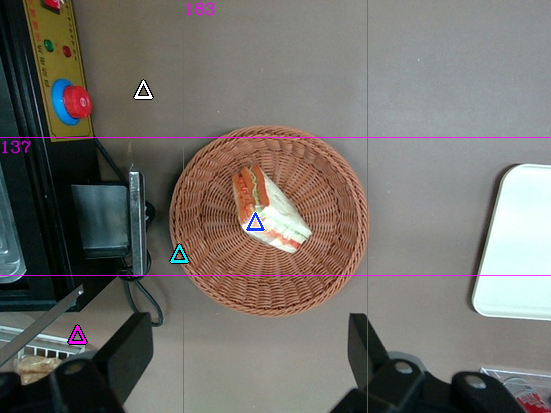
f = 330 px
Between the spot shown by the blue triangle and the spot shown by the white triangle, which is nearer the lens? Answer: The spot shown by the blue triangle
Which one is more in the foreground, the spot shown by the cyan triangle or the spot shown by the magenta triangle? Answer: The spot shown by the cyan triangle
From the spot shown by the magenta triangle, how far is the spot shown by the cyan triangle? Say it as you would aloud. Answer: Twenty-nine centimetres
